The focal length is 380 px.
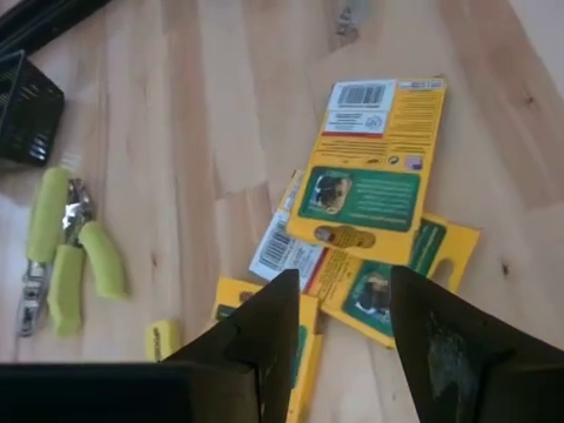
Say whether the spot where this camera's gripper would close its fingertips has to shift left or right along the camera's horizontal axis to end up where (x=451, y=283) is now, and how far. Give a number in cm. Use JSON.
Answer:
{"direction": "right", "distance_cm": 6.4}

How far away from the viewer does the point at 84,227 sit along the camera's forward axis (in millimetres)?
316

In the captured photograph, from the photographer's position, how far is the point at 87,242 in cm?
30.6

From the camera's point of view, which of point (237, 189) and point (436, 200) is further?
point (237, 189)

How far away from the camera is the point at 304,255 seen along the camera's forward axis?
221 mm

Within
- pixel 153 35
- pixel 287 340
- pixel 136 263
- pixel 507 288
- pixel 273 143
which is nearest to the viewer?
pixel 287 340

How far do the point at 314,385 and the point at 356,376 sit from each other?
25 mm

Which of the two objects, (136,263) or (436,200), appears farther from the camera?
(136,263)

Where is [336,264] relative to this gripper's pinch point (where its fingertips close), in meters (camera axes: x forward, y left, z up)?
(0.101, -0.012, -0.010)

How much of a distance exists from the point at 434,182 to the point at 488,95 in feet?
0.194

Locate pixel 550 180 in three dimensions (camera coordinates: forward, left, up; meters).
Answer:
(0.180, -0.135, 0.016)

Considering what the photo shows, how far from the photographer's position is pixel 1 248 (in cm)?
39.6

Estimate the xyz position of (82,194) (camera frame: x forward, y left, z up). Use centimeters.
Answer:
(34.7, 17.3, 1.5)

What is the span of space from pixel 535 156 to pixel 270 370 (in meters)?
0.188

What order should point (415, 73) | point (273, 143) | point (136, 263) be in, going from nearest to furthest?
point (415, 73)
point (273, 143)
point (136, 263)

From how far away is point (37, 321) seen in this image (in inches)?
12.91

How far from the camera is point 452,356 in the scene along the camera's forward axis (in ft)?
0.215

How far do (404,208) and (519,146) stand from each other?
0.071 metres

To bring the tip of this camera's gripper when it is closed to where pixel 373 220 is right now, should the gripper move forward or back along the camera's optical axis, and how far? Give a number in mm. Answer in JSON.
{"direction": "forward", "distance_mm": 87}

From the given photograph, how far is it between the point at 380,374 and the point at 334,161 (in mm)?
119

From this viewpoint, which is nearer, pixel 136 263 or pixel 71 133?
pixel 136 263

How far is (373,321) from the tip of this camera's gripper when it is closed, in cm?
9.4

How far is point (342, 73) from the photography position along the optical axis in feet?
0.859

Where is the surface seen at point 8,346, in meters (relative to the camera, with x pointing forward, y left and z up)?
(0.343, 0.234, -0.116)

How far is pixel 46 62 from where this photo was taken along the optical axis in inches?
18.74

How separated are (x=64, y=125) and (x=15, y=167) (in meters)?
0.061

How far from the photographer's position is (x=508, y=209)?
0.608 feet
